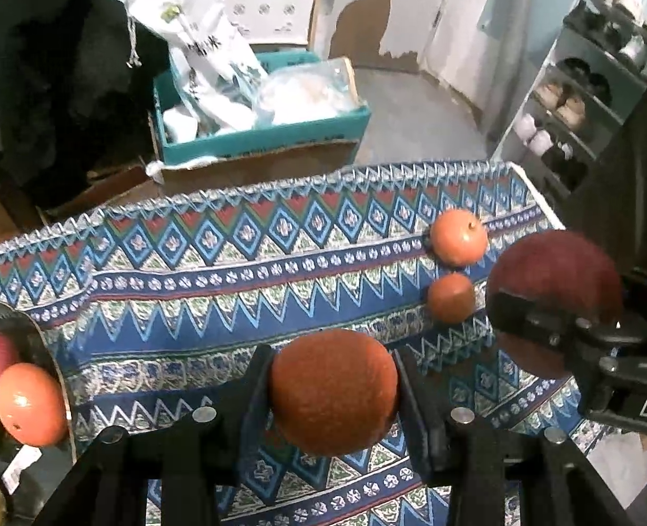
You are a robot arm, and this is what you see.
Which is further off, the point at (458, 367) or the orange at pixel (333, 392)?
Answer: point at (458, 367)
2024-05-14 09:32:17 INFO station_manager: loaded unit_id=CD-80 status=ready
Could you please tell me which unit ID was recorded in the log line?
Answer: The unit ID recorded in the log line is CD-80.
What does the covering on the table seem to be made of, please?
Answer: Woven or printed fabric
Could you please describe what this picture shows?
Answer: Black robotic grippers hold round, fruit-like objects above a patterned cloth, with more orange fruits nearby and a bin and a shoe rack in the background.
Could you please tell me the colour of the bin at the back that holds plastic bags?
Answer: Teal green
